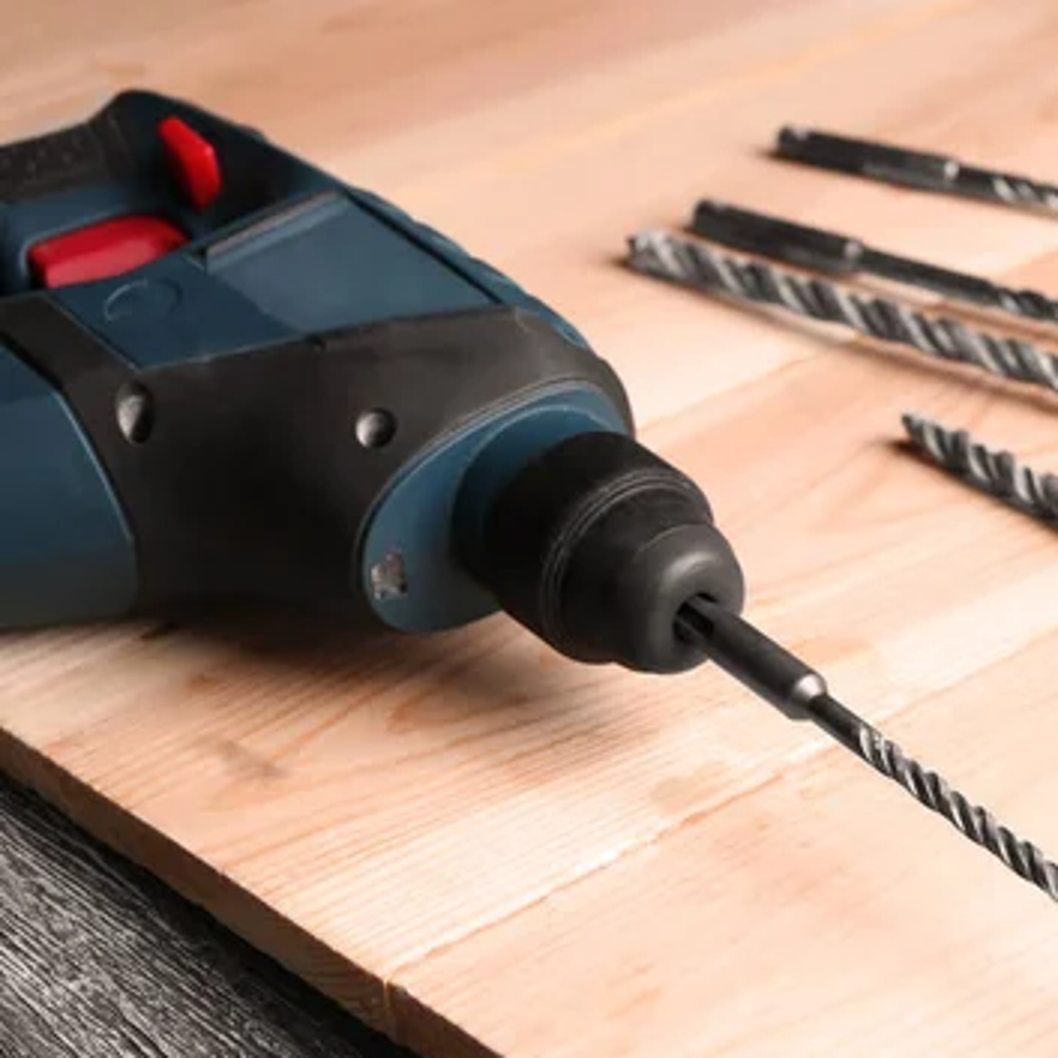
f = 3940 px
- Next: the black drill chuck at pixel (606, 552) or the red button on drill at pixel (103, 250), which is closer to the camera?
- The black drill chuck.
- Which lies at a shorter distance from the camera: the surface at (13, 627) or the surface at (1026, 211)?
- The surface at (13, 627).
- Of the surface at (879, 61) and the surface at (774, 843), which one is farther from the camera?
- The surface at (879, 61).
